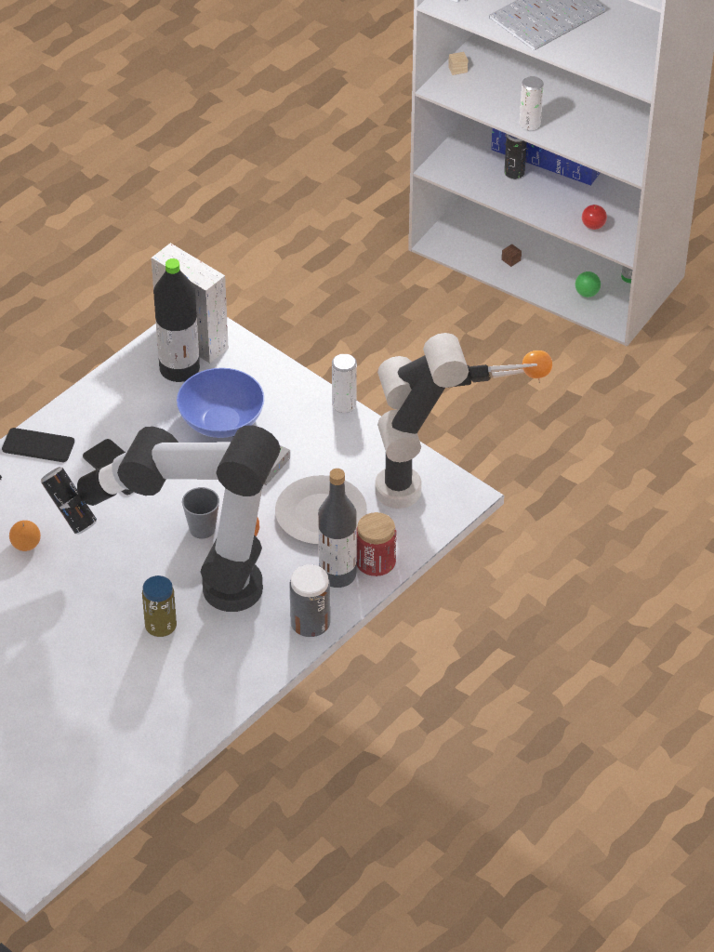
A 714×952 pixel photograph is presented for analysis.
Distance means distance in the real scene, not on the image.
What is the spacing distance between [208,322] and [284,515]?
0.497 metres

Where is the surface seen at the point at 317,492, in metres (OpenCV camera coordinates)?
(-0.082, 0.034, 5.443)

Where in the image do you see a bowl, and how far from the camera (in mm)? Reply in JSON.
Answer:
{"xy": [220, 402], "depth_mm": 5615}

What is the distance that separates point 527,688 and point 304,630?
0.929 m

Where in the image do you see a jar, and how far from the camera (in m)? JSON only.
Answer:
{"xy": [310, 601], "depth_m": 5.100}

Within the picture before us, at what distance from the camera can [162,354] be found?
5622 mm

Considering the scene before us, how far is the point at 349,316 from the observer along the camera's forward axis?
6747 mm

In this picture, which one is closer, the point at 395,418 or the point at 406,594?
the point at 395,418

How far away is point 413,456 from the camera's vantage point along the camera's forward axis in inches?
209.29

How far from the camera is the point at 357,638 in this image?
603.5cm

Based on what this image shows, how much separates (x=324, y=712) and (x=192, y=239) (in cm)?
160.9

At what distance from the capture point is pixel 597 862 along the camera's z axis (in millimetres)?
5623

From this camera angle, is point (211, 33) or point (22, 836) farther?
point (211, 33)

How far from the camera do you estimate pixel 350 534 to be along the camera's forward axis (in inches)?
203.58

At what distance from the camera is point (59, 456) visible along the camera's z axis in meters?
5.504

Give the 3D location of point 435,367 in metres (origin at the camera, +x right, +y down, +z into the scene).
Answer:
(0.155, -0.213, 5.145)

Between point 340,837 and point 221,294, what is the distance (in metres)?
1.203

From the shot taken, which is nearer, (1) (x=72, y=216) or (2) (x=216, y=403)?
(2) (x=216, y=403)

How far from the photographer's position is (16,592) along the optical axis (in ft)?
17.277
